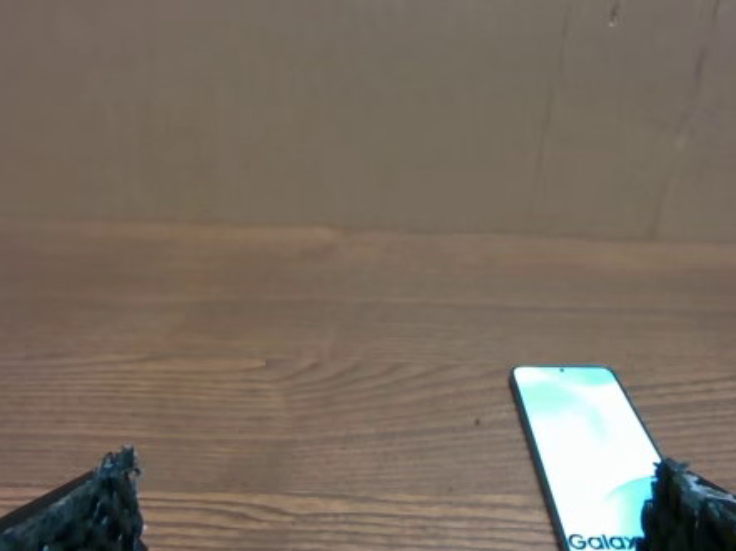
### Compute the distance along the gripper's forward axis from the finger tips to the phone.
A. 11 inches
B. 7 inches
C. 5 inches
B.

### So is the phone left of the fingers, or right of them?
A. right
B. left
A.

